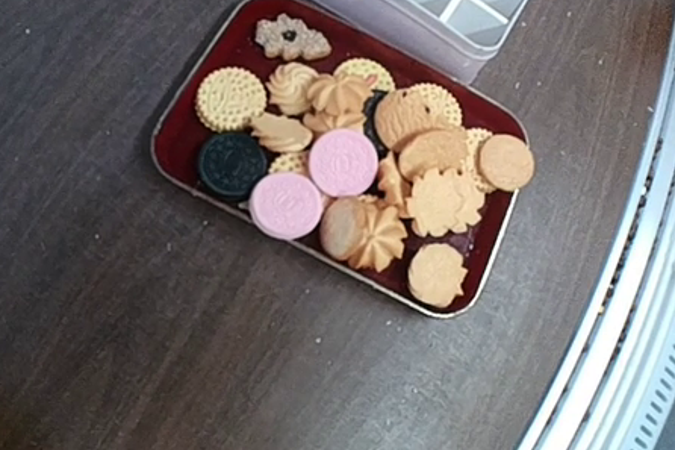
In which horizontal direction must the tan cookie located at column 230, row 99 be translated to be centred in the frame?
(A) left
(B) right
B
Would the tan cookie turn out too wide for fingers spreading to 11 cm?
(A) No
(B) Yes
A
the spot where the tan cookie located at column 230, row 99 is: what camera-relative move (left/right, up/down, forward/back) gets the red tray located at column 179, row 134 there?
(A) 3.4 cm left, 2.4 cm down, 0.2 cm forward
(B) 3.4 cm right, 2.4 cm up, 0.2 cm forward
(C) 3.4 cm right, 2.4 cm down, 0.2 cm forward
(D) 3.4 cm left, 2.4 cm up, 0.2 cm forward
B
